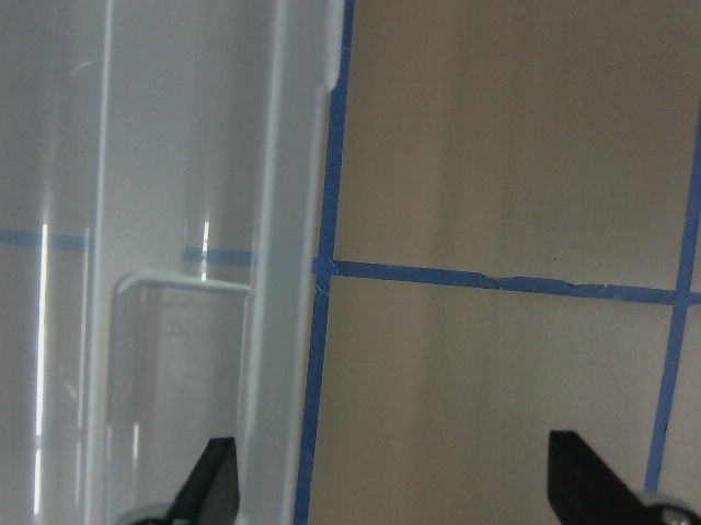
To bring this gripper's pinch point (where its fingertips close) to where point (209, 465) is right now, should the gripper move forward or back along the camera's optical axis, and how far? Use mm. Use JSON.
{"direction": "back", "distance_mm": 32}

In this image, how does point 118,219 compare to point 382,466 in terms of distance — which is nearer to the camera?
point 118,219

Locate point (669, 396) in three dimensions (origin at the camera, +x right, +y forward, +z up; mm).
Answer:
(216, 346, -92)

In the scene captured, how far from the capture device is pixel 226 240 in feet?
1.070

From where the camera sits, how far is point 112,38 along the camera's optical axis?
0.311m

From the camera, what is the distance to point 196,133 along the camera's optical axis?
31.9 cm

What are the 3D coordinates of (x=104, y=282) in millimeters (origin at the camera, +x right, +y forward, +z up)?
(-159, 327, -13)

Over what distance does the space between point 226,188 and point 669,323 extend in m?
0.306

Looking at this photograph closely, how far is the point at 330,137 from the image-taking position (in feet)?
1.054

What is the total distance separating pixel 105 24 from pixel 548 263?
0.316m

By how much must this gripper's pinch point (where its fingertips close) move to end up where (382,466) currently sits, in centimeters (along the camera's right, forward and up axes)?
(0.9, 18.5, -8.1)

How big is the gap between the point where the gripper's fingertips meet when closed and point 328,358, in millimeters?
178

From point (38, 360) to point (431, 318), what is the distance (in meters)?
0.257

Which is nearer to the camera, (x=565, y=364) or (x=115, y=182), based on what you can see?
(x=115, y=182)

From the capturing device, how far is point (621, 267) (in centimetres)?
33.5

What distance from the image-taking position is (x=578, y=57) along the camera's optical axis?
12.59 inches

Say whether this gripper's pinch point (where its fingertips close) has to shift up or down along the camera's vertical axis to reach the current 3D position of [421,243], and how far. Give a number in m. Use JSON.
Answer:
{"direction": "up", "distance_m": 0.070}

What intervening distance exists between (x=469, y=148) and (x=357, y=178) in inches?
2.90

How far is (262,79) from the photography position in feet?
1.038

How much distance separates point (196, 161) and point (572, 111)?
0.240 metres

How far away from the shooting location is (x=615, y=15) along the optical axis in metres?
0.317

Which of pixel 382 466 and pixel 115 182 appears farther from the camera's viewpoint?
pixel 382 466

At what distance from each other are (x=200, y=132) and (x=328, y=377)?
0.582ft

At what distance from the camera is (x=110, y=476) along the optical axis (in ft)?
1.118

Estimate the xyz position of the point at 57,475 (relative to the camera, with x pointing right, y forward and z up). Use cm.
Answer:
(-19.8, 34.0, -14.3)
